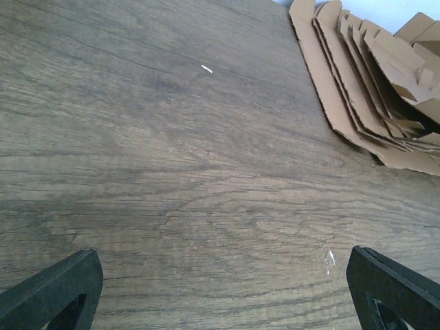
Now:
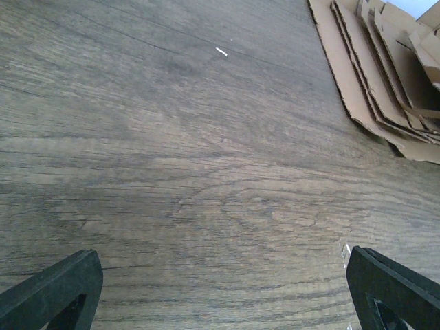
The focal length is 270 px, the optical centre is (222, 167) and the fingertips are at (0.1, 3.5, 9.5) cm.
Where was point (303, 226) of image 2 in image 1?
[287, 234]
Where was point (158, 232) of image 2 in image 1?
[146, 244]
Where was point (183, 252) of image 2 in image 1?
[170, 263]
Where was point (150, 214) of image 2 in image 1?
[139, 226]
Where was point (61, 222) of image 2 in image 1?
[52, 236]
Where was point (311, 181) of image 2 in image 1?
[295, 191]
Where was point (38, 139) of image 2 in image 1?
[29, 158]
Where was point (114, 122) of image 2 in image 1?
[103, 139]
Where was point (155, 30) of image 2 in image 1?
[143, 50]
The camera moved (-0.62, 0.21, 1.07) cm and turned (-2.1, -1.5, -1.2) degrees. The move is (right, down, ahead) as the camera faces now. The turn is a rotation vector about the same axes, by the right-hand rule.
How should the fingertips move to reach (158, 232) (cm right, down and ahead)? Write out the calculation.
In image 1: (146, 244)
Lens distortion: small
Without the rotation = (146, 244) rotated by (2.1, 1.5, 1.2) degrees = (153, 231)
Parallax in x = 153 - 158 = -5 px, too small to triangulate
Depth ≈ 17.6 cm
Right of the camera = (x - centre x) × depth / focal length = (158 - 222) × 17.6 / 270 = -4.2 cm
Down from the camera = (y - centre y) × depth / focal length = (232 - 167) × 17.6 / 270 = 4.2 cm
Offset = (right, down, depth) - fingertips = (-4.2, 4.2, 17.6) - (0.1, 3.5, 9.5) = (-4.3, 0.7, 8.1) cm
Between the fingers? no
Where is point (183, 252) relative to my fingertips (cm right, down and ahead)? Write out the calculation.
In image 1: (170, 263)
Lens distortion: small
Without the rotation = (170, 263) rotated by (2.1, 1.5, 1.2) degrees = (176, 251)
Parallax in x = 176 - 183 = -7 px, too small to triangulate
Depth ≈ 17.7 cm
Right of the camera = (x - centre x) × depth / focal length = (183 - 222) × 17.7 / 270 = -2.6 cm
Down from the camera = (y - centre y) × depth / focal length = (252 - 167) × 17.7 / 270 = 5.6 cm
Offset = (right, down, depth) - fingertips = (-2.6, 5.6, 17.7) - (0.1, 3.5, 9.5) = (-2.7, 2.1, 8.2) cm
Between the fingers? no
